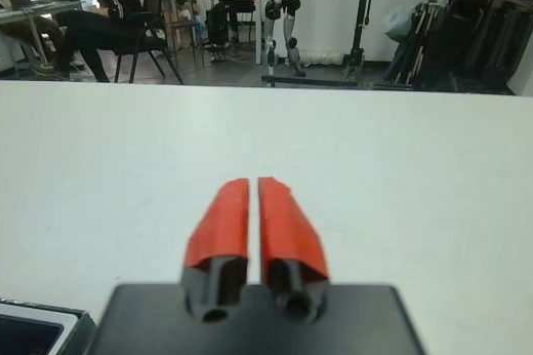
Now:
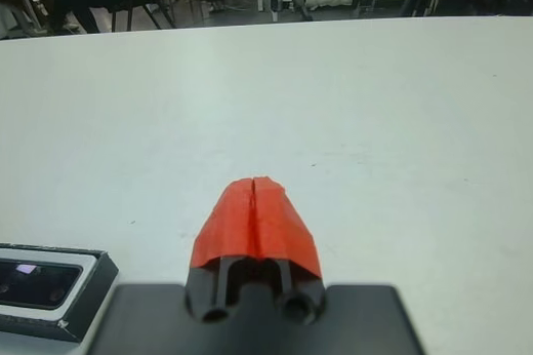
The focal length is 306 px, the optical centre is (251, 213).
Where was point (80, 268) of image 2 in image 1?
[61, 327]
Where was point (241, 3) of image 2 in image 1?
[240, 55]
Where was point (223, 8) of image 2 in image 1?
[224, 59]
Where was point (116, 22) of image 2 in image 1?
[121, 63]
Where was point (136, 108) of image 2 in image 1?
[132, 160]
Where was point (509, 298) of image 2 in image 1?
out of view
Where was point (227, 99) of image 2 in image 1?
[218, 158]
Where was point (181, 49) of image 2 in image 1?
[180, 105]
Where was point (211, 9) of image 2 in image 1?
[212, 59]
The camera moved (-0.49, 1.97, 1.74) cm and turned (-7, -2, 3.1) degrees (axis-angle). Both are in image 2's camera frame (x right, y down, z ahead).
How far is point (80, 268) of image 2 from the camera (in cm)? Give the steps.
Match in image 1: (61, 327)
Lens distortion: small
With the camera's turn undone = (61, 327) rotated by (7, 2, -3.1) degrees = (87, 293)
Disparity in y = 293 − 268 = 25 px
Pixels from centre = 293 − 213 = 80 px
Depth = (focal length × move down − pixels from centre × move ahead) / disparity = (306 × 1.97 − 80 × 1.74) / 25 = (602.82 − 139.2) / 25 = 463.62 / 25 = 18.5 cm
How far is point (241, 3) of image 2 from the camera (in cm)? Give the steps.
Match in image 1: (240, 55)
Lens distortion: small
With the camera's turn undone = (240, 55) rotated by (7, 2, -3.1) degrees = (240, 5)
Disparity in y = 5 − 3 = 2 px, too small to triangulate
Estimated depth ≈ 349.1 cm
